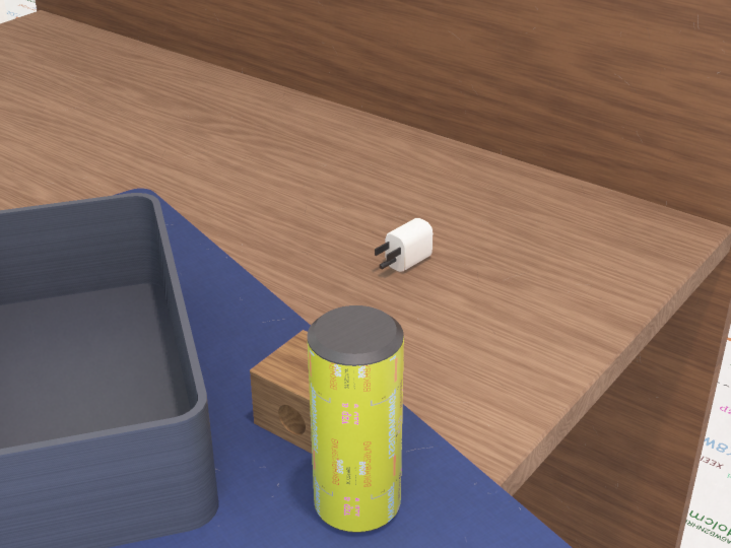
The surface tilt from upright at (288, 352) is 90°.
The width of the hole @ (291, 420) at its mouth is 0.023 metres.
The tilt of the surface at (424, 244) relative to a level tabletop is 90°.
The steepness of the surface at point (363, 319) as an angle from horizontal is 0°.
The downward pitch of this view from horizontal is 33°.
